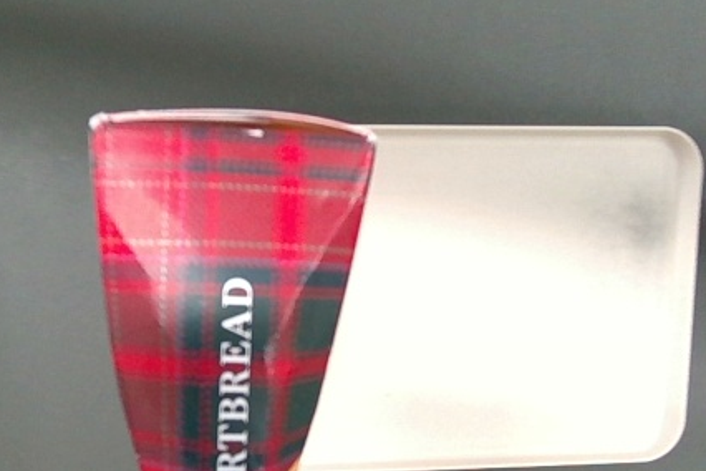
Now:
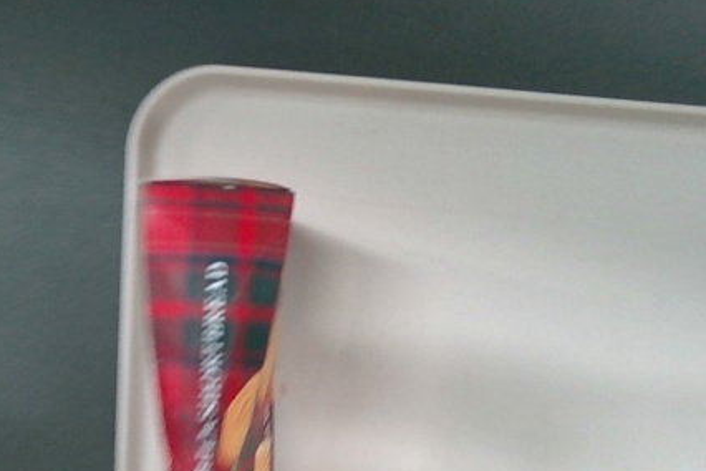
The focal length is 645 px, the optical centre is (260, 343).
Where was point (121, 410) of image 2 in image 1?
hidden
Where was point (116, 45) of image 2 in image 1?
hidden
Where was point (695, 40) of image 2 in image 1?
[512, 91]
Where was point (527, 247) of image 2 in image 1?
[433, 210]
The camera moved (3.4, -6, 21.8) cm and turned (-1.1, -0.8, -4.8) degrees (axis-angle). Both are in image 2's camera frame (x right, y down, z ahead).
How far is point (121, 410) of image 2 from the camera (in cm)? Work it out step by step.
Match in image 1: hidden, so can't triangulate
Depth by eye ~ 27.3 cm
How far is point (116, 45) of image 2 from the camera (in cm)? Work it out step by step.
Match in image 1: hidden, so can't triangulate
Depth by eye ~ 25.8 cm
